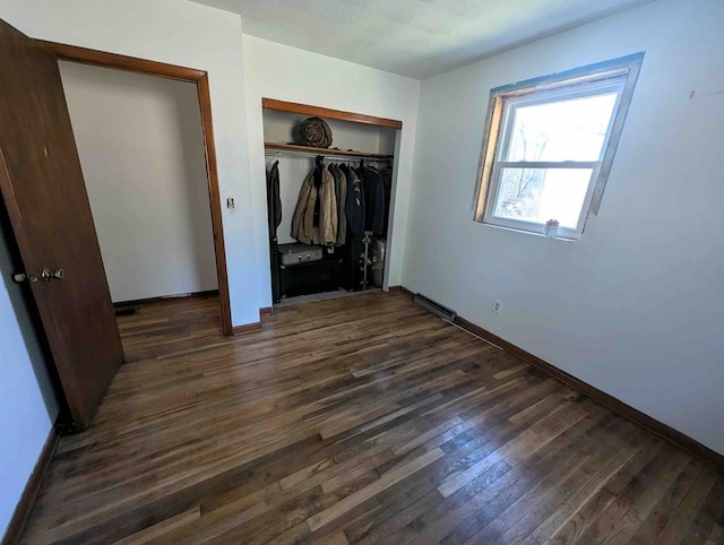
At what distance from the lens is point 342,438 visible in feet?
5.21

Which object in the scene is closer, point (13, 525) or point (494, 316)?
point (13, 525)

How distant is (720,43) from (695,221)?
82 centimetres

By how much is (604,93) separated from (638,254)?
3.38ft

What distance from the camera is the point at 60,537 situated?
1105mm

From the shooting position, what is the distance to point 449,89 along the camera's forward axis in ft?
8.98

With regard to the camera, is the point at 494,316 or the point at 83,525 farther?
the point at 494,316

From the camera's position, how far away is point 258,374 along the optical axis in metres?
2.06

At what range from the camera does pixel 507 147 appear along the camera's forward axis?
2.41m

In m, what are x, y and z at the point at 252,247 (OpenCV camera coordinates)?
(-0.92, -0.22, 2.47)

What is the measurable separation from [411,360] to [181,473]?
1.57 meters

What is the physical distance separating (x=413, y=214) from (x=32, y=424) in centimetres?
321

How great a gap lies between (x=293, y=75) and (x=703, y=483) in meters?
3.65

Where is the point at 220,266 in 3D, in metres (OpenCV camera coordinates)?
(-1.13, -0.05, 2.34)

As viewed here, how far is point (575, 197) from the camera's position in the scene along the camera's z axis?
202 cm

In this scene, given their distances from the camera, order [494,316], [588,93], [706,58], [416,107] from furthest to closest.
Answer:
[416,107], [494,316], [588,93], [706,58]

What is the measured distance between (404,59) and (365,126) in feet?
3.75

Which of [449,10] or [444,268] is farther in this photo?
[444,268]

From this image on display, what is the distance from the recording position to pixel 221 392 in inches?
73.5

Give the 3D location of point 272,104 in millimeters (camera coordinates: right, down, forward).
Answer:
(-742, -1387, 2418)

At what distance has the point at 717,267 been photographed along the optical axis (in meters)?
1.46

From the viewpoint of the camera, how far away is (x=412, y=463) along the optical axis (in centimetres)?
147

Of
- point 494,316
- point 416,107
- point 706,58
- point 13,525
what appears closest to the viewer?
point 13,525
